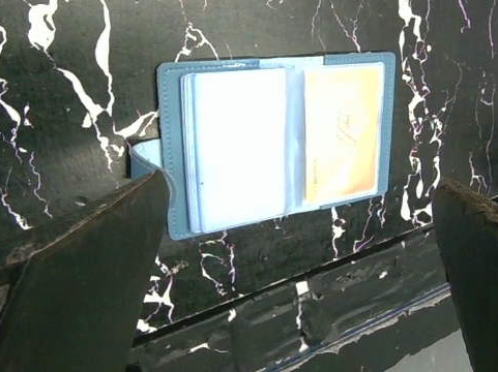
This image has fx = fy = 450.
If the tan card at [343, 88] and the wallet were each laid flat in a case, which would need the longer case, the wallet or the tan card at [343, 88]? The wallet.
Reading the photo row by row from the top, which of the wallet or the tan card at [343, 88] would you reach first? The tan card.
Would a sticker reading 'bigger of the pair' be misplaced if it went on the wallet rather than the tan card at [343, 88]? No.
